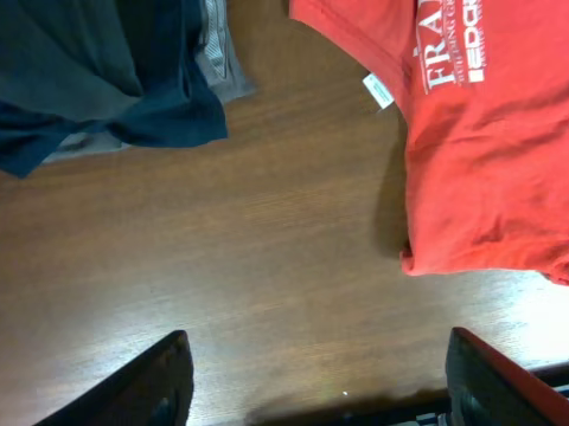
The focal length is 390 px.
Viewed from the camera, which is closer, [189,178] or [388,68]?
[388,68]

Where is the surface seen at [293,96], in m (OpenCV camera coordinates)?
(0.009, -0.111, 0.366)

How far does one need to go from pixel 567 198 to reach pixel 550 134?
0.219 feet

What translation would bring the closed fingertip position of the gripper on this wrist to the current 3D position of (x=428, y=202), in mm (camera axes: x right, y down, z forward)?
(126, -43, 253)

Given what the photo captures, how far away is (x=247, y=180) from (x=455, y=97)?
214 millimetres

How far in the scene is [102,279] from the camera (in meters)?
0.419

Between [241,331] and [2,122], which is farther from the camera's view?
[241,331]

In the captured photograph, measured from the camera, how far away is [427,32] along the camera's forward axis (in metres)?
0.336

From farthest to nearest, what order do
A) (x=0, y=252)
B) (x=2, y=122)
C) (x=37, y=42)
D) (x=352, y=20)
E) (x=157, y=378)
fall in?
(x=0, y=252)
(x=352, y=20)
(x=2, y=122)
(x=37, y=42)
(x=157, y=378)

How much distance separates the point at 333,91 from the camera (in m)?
0.361

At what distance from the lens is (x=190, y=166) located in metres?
0.387

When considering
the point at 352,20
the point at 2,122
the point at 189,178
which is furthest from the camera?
the point at 189,178

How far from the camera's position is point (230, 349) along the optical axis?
0.423m

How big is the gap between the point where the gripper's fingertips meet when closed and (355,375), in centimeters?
36.1

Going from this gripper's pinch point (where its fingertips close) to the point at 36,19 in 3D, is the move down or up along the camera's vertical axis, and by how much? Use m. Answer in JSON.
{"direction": "up", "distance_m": 0.148}

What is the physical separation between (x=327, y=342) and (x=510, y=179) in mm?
253

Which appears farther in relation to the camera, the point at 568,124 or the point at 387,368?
the point at 387,368

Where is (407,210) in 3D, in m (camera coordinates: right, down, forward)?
(0.117, -0.003, 0.358)

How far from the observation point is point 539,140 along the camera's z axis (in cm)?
35.1

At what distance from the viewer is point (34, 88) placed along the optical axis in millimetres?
253

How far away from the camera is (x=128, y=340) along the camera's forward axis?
16.98 inches

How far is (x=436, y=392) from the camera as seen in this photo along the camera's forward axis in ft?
1.356

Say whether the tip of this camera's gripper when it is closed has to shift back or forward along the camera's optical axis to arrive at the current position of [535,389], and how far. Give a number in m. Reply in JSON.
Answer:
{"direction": "back", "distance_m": 0.035}

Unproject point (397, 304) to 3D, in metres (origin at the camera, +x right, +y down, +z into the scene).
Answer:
(0.120, 0.097, 0.397)

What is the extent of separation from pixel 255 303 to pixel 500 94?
0.321 metres

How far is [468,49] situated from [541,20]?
73 mm

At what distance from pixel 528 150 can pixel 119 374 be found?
1.309 ft
